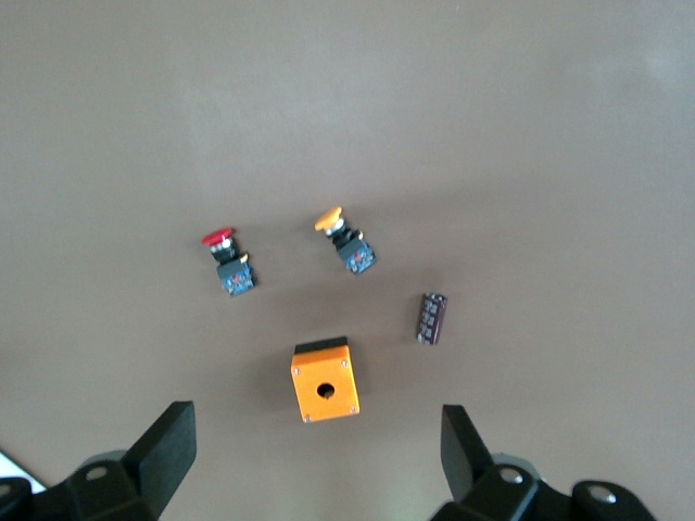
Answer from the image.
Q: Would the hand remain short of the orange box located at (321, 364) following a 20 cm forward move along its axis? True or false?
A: true
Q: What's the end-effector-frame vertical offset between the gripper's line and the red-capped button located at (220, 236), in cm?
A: 5 up
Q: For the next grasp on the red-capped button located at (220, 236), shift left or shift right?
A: left
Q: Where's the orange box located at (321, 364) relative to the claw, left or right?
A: left
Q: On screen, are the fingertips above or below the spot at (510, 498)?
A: above
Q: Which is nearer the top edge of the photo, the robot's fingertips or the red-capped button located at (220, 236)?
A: the red-capped button located at (220, 236)
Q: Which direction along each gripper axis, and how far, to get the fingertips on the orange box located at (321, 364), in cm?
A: 2 left, 10 down and 33 forward
